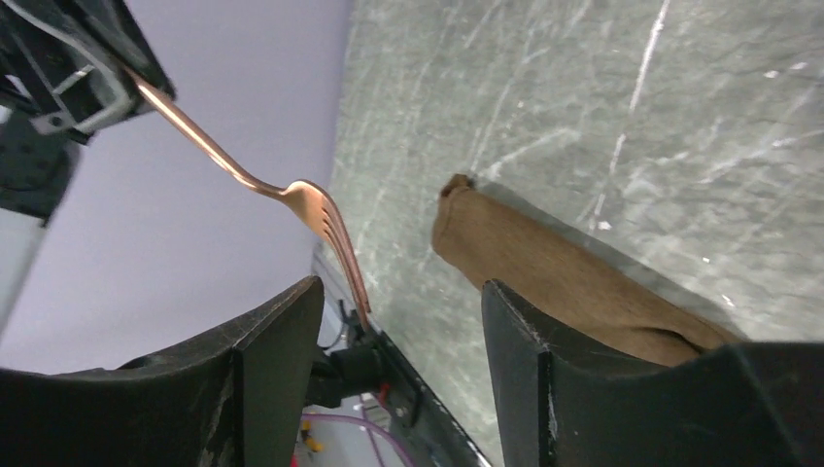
What is the separation between the fingertips and the brown cloth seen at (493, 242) in millimeters? A rough figure will do.
210
You're trying to reach the copper fork. Move left or right?
left
